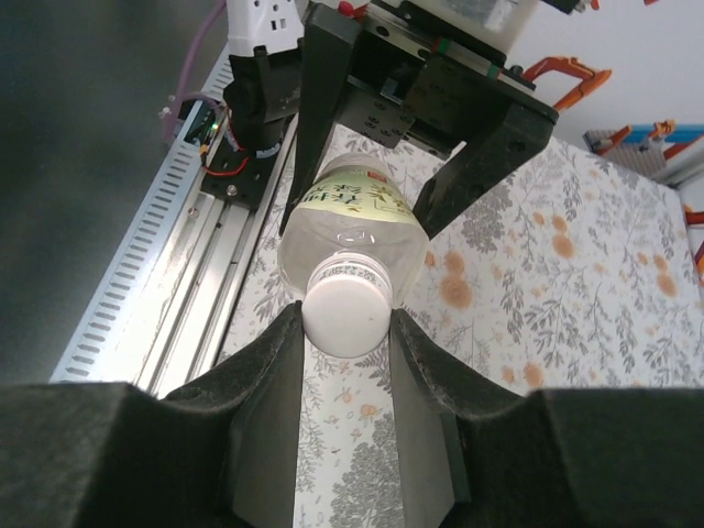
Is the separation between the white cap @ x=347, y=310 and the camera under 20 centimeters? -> Yes.
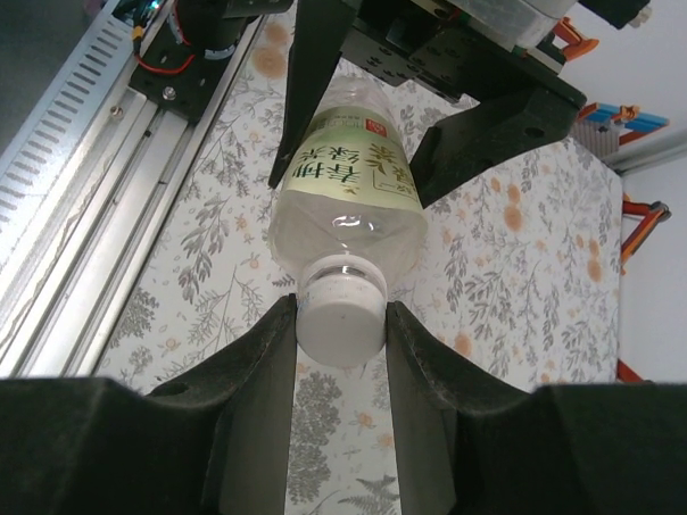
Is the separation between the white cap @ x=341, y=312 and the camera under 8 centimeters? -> No.
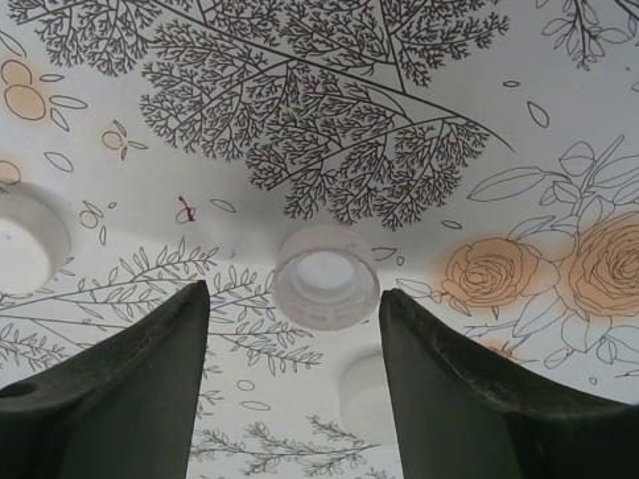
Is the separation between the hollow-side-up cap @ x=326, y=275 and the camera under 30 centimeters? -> Yes.
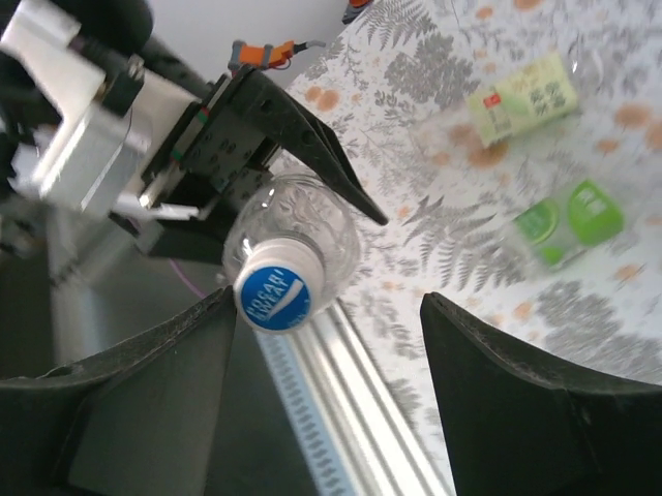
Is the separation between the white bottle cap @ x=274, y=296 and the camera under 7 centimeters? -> No.
